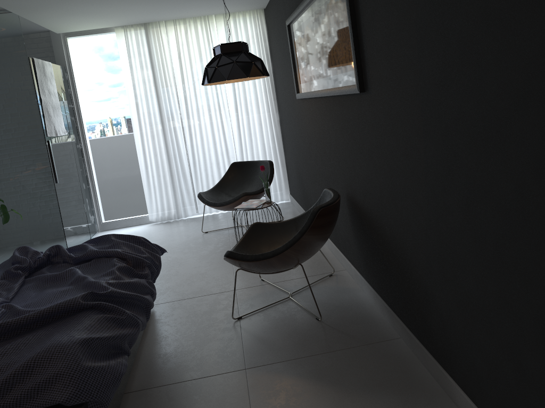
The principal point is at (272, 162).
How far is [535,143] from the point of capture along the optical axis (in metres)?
1.24

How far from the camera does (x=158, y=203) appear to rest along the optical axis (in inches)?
237

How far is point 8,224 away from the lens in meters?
4.73

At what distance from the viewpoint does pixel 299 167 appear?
5.11m

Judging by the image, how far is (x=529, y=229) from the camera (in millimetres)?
1313

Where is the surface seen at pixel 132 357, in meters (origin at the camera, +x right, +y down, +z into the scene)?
(-0.78, 1.08, 2.60)

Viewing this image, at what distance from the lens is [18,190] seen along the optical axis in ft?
15.4

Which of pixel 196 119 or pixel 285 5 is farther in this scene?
pixel 196 119

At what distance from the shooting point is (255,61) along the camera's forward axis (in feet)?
13.0

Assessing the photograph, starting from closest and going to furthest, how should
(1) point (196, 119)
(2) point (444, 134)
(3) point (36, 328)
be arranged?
(2) point (444, 134) → (3) point (36, 328) → (1) point (196, 119)

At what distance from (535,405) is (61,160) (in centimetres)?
481

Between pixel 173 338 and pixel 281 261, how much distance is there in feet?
2.72

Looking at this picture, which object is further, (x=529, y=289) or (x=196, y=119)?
(x=196, y=119)

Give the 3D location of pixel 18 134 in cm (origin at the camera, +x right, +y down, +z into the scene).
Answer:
(-250, -27, 464)

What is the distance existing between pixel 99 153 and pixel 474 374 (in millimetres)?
5216

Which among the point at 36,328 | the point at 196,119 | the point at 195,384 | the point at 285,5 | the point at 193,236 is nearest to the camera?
the point at 36,328

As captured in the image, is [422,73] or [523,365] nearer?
[523,365]

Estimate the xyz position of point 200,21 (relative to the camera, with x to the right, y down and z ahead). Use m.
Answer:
(-0.88, -1.74, 5.80)

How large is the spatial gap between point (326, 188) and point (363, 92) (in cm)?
99

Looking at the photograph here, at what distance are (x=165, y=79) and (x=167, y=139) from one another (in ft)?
2.45

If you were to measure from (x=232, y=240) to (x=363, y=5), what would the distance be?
3.04 m

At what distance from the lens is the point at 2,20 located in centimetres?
450

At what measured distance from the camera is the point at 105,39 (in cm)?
582
